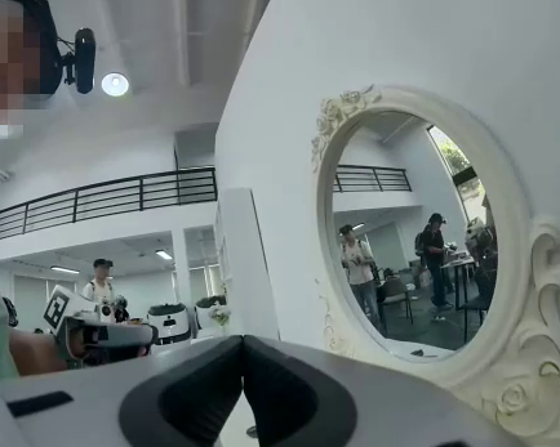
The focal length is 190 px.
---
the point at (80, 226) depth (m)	2.6
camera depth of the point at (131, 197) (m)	3.0
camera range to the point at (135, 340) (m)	0.2
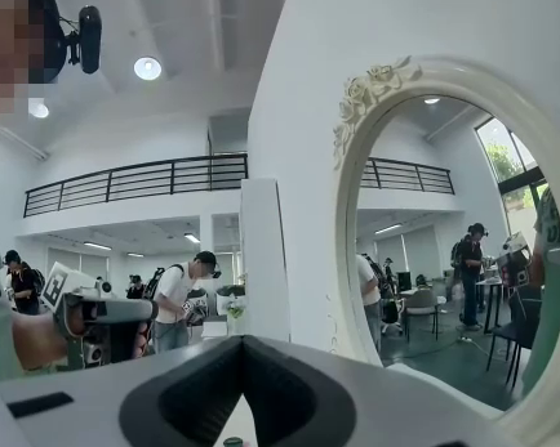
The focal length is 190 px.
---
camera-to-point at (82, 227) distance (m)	2.8
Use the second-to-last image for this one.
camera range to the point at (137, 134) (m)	3.3
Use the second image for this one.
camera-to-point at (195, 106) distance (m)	3.6
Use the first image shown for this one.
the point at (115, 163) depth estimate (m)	3.1
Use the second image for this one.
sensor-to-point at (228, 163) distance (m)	3.6
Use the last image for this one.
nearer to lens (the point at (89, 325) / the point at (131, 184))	point at (89, 325)
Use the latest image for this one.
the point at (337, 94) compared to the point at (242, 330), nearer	point at (337, 94)
